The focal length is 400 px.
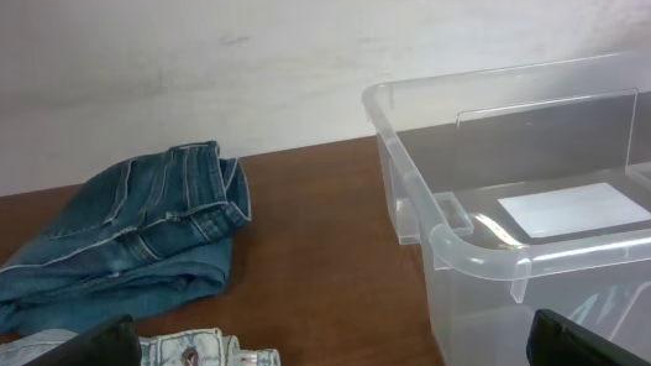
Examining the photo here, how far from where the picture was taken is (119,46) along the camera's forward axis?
21.09 inches

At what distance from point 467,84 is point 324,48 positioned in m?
0.241

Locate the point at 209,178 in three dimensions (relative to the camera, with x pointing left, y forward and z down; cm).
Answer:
(12.8, 44.6, -0.5)

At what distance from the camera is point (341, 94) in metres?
0.598

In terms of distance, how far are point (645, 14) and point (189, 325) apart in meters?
0.757

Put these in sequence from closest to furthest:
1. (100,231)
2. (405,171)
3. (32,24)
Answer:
(405,171) → (100,231) → (32,24)

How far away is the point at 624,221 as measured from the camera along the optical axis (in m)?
0.369

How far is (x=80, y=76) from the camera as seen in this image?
0.547m

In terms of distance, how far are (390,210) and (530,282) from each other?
0.769ft

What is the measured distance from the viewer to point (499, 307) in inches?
7.36

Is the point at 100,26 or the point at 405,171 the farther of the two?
the point at 100,26

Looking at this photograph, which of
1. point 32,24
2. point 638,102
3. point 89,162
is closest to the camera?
point 638,102

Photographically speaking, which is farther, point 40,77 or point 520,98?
point 40,77

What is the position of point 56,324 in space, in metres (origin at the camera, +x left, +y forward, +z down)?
(0.219, 0.328, 0.115)

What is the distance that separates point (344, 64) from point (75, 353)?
1.797 feet

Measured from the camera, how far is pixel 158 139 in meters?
0.596

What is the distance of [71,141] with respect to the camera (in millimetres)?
584

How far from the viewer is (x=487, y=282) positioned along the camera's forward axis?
0.584ft

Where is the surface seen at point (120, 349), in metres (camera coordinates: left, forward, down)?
(0.045, 0.088, 0.037)

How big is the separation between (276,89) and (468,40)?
291 millimetres

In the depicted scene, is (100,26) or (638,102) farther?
(100,26)

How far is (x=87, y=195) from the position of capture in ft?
1.551

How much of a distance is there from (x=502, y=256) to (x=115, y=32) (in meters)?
0.550
